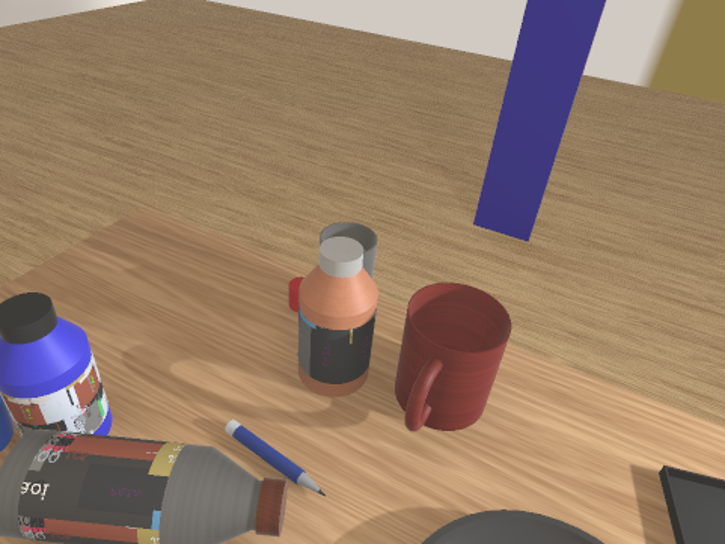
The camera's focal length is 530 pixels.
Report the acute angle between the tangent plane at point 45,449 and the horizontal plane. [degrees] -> 8
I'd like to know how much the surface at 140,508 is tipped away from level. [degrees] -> 43
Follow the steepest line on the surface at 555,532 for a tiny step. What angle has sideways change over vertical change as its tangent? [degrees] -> 48
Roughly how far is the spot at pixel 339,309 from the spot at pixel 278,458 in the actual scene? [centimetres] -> 10.6
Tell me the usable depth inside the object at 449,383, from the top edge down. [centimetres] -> 7.7
